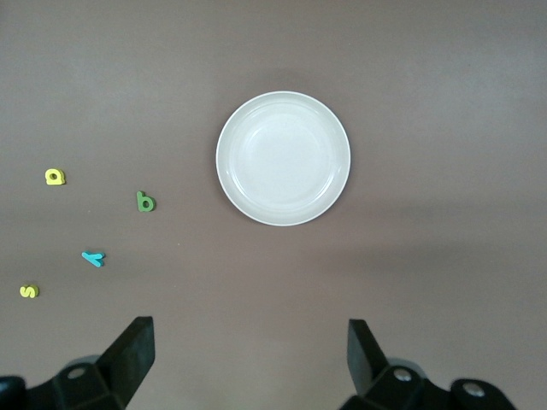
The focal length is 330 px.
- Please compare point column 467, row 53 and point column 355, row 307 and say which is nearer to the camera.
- point column 467, row 53
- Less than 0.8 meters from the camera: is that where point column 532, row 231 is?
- yep
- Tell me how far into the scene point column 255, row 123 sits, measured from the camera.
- roughly 0.493 meters
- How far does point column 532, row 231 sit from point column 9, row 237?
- roughly 0.851 meters
